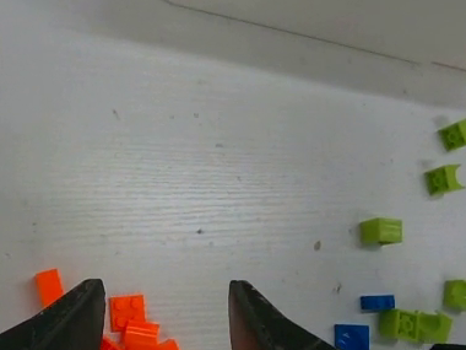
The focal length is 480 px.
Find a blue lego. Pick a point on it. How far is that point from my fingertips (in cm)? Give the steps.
Where the fingertips would meet: at (172, 290), depth ≈ 14.9 cm
Blue lego: at (351, 338), depth ≈ 26.2 cm
Forward = object depth − fingertip depth = 26.2 − 14.9 = 11.3 cm
Right of the fingertips ≈ 9.3 cm
Down from the fingertips ≈ 3.9 cm
Total distance = √(forward² + right² + down²) = √(11.3² + 9.3² + 3.9²) = 15.1 cm
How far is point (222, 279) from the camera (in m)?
0.249
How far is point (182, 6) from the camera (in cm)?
26.3
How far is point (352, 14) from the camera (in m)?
0.261
